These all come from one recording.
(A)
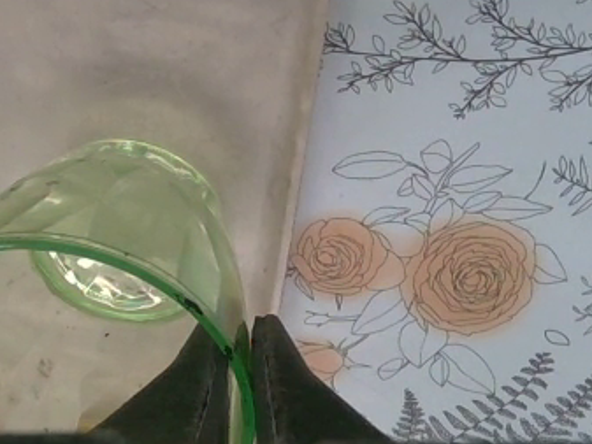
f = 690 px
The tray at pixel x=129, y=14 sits 18.0 centimeters from the camera.
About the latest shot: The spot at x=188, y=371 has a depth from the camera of 10.5 centimeters.
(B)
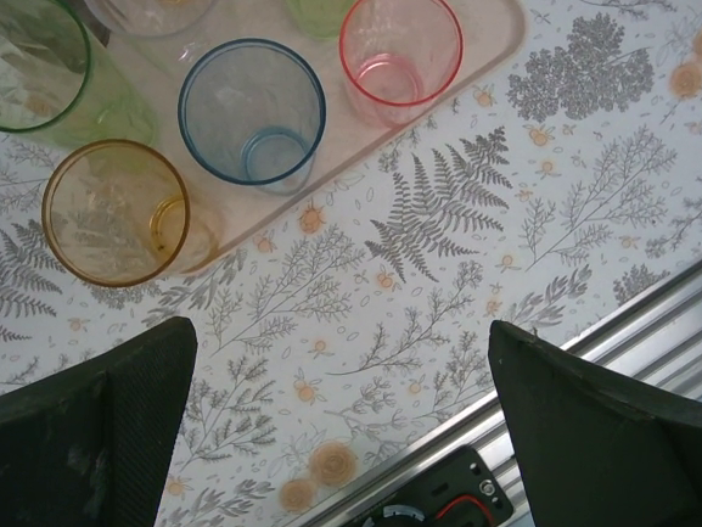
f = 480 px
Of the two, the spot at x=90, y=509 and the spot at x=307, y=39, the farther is the spot at x=307, y=39.
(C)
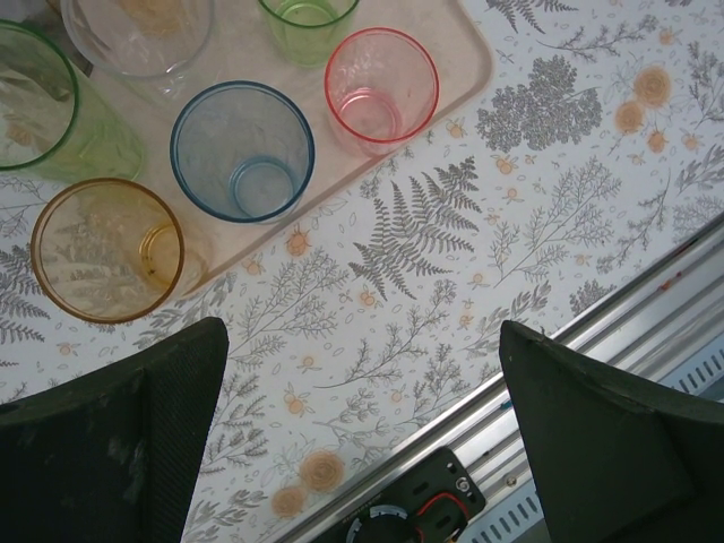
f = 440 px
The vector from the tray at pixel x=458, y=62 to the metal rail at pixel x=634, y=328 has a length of 31.6 centimeters.
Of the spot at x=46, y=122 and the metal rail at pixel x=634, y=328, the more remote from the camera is the metal rail at pixel x=634, y=328.
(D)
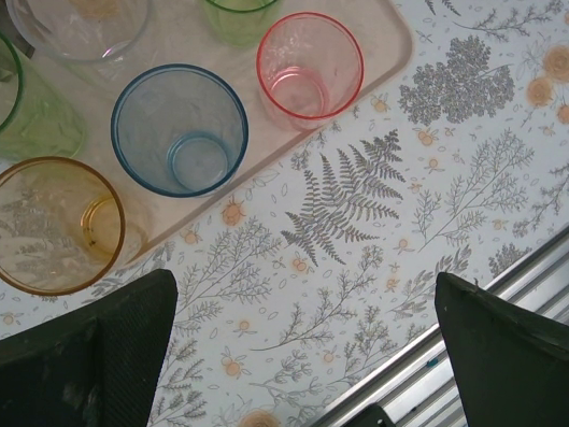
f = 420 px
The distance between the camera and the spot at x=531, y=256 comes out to 43.8 centimeters.
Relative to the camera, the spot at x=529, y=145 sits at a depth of 44.3 centimeters.
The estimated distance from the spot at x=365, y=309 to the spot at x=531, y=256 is 19.3 centimeters.
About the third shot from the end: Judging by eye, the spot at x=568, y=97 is 42.2 centimeters from the camera.
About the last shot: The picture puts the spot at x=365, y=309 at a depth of 41.6 centimeters.
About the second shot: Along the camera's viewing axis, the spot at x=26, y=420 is 6.9 centimeters out.
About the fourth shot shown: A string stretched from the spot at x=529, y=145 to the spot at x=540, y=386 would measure 43.6 centimeters.
